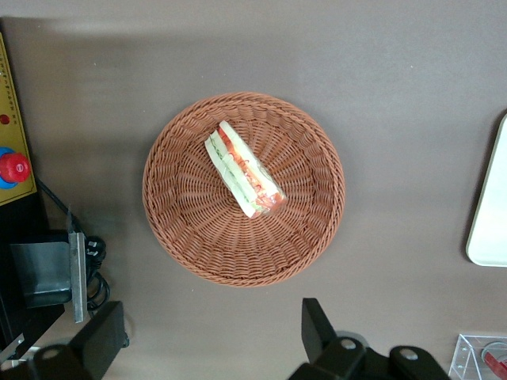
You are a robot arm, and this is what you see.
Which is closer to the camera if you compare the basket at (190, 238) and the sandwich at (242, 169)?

the sandwich

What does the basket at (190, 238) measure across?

29.1 centimetres

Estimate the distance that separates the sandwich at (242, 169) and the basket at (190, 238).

17.8 centimetres

